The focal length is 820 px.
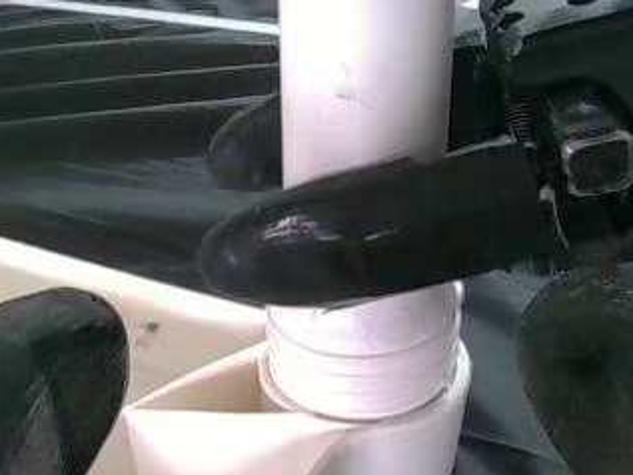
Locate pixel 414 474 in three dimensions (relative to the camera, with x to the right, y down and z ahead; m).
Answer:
(0.027, 0.066, 0.225)

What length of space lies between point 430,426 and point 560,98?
3.90 inches

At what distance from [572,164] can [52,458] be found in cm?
10.8

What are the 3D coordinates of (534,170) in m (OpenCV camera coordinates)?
(0.040, -0.012, 0.155)

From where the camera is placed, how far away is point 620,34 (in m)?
0.155

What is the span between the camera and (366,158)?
170 millimetres

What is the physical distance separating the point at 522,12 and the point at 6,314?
0.415ft

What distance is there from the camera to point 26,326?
8.1cm

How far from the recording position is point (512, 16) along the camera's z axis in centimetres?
17.4

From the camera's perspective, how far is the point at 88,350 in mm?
87

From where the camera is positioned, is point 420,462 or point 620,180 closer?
point 620,180

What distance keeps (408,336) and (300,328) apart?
26 mm

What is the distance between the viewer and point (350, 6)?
16.0 centimetres

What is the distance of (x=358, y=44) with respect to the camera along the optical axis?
0.530 ft

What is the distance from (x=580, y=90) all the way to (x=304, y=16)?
0.180ft

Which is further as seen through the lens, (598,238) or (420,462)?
(420,462)

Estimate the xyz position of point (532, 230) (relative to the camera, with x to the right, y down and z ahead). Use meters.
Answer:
(0.041, -0.001, 0.158)

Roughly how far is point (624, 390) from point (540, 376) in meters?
0.018

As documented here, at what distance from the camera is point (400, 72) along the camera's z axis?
0.163 meters

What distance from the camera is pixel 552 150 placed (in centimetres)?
15.4
